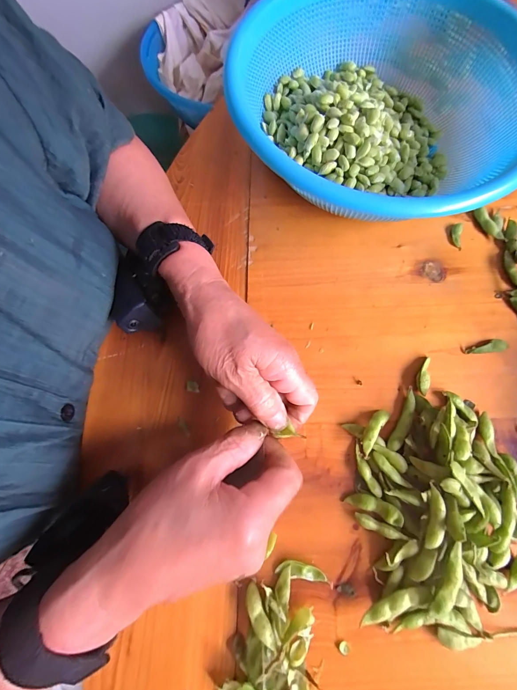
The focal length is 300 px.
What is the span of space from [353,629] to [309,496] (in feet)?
0.30

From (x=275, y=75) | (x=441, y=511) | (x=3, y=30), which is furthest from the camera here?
(x=275, y=75)

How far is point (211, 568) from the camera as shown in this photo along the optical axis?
0.18 metres

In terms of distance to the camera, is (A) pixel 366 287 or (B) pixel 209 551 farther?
(A) pixel 366 287

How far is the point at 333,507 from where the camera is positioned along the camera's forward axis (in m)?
0.25

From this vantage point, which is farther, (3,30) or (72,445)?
(72,445)

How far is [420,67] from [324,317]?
347 millimetres

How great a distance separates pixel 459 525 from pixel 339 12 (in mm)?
492

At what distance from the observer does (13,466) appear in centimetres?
21.2

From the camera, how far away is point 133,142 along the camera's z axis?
10.02 inches

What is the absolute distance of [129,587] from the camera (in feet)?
0.59

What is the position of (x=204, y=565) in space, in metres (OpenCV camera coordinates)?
(-0.027, 0.117, 0.180)

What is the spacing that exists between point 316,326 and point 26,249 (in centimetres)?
22.1

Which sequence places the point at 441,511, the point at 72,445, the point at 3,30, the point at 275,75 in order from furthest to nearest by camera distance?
the point at 275,75, the point at 72,445, the point at 441,511, the point at 3,30

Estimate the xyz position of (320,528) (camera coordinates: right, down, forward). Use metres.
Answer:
(0.053, 0.144, 0.252)

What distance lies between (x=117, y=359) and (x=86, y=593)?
0.554 feet

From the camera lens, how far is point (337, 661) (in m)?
0.24

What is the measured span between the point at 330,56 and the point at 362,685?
0.58 m

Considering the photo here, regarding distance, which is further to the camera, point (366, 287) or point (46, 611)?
point (366, 287)

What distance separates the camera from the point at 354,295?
0.28 meters

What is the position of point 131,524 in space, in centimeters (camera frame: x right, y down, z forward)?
(-6.8, 9.8, 18.7)

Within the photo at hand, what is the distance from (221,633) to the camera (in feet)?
0.81

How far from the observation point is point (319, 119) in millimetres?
244
